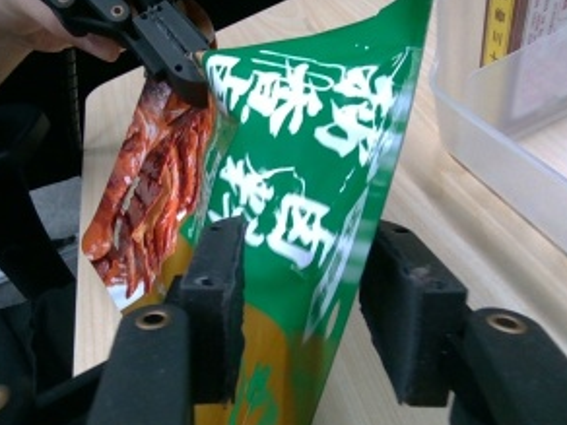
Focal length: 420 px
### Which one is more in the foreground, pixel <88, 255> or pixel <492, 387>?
pixel <492, 387>

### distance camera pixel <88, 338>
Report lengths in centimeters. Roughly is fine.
25 cm

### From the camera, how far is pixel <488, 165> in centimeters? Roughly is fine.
23 cm

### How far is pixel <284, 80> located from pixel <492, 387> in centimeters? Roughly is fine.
10 cm

